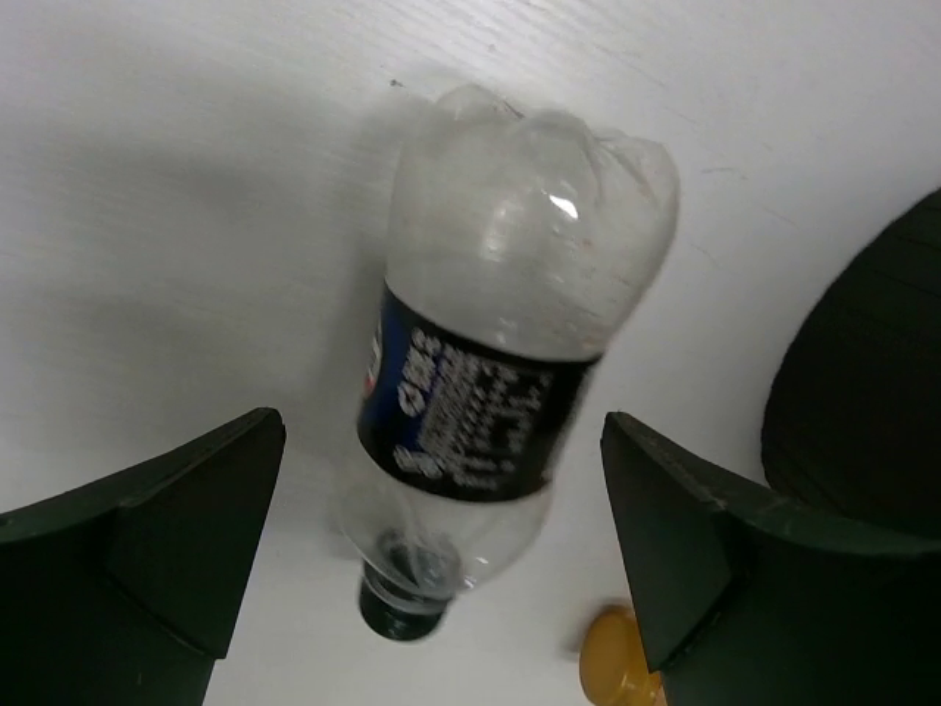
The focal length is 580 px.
How far to the side of the end effector does the black label at pixel x=478, y=397 lie?
right 0.9 cm
